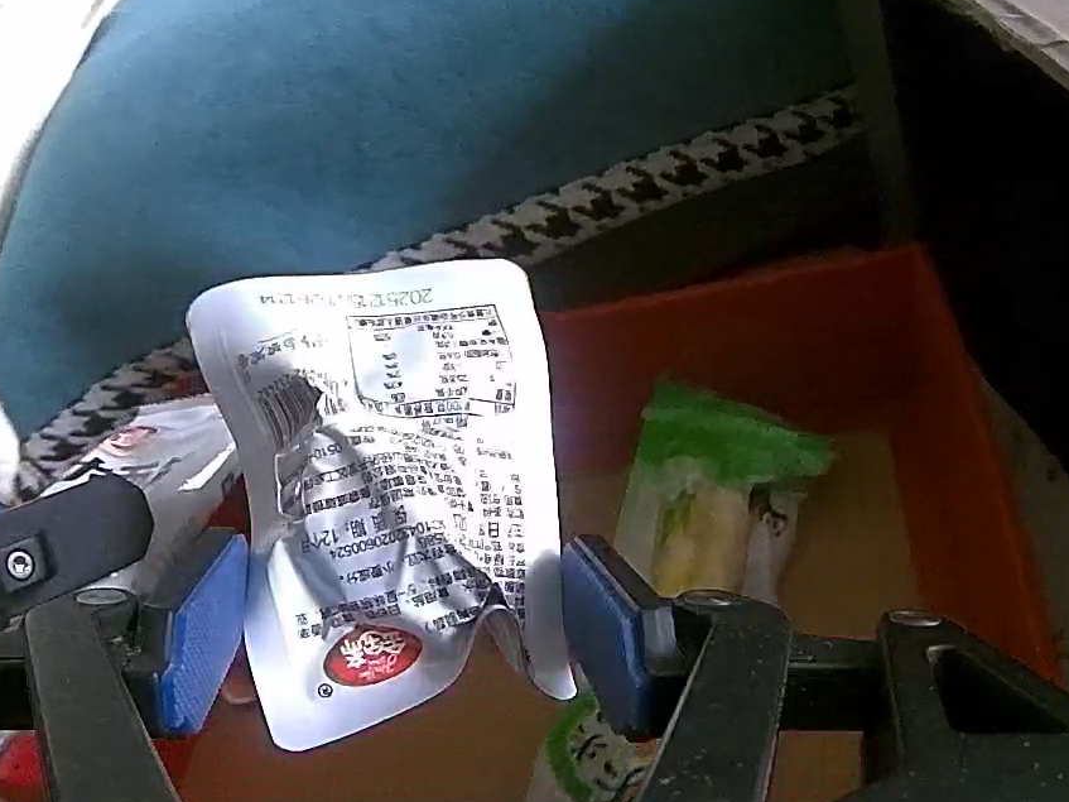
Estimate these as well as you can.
Input: Suppose a lens blur is added that grows stronger with distance from the camera. Which of the white spicy-strip packet near (x=389, y=421) or the green packet near (x=718, y=472) would be less blurred?
Output: The white spicy-strip packet.
Input: A lid slides in horizontally and hides the green packet near (x=718, y=472) only after hiding the white spicy-strip packet near (x=389, y=421). From which side of the image does it enter: right or left?
Output: Left.
Input: Viewing this photo upside down, on which side of the white spicy-strip packet near (x=389, y=421) does the green packet near (x=718, y=472) appear: right or left?
Output: Left.
